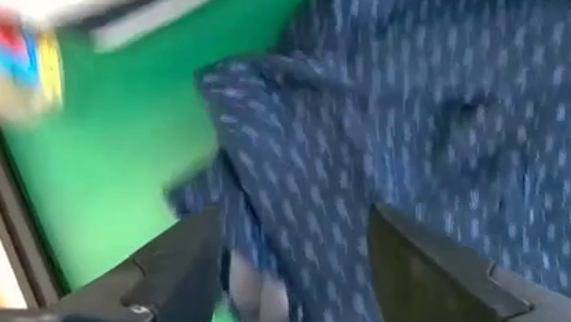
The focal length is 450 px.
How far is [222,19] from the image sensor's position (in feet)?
0.999

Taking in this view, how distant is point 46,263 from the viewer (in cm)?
27.1

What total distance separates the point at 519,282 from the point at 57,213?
287 mm

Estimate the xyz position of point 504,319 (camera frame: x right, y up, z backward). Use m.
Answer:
(0.027, -0.020, -0.060)

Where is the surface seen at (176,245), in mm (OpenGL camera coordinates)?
(-20, -15, -78)

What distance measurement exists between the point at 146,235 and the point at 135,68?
0.115 meters

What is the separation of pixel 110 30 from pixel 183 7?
0.056 m

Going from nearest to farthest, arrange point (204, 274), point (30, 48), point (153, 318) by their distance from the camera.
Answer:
point (153, 318) → point (204, 274) → point (30, 48)

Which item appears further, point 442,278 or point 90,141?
point 90,141

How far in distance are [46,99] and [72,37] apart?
2.34 inches

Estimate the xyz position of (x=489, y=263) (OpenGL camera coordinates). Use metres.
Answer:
(0.033, -0.017, -0.077)

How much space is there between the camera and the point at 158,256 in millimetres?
73

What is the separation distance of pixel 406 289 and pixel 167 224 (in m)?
0.230

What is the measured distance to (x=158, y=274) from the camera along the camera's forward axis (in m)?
0.068

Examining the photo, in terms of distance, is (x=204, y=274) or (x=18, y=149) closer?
(x=204, y=274)

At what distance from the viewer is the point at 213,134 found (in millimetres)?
298

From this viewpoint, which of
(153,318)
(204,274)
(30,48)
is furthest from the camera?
(30,48)

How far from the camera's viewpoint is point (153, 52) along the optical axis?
0.300 m

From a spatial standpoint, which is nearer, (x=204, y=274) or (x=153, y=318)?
(x=153, y=318)

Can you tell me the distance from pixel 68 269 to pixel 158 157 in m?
0.095

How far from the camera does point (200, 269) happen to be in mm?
79

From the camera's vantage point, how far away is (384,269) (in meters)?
0.094

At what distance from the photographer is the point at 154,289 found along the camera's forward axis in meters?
0.063
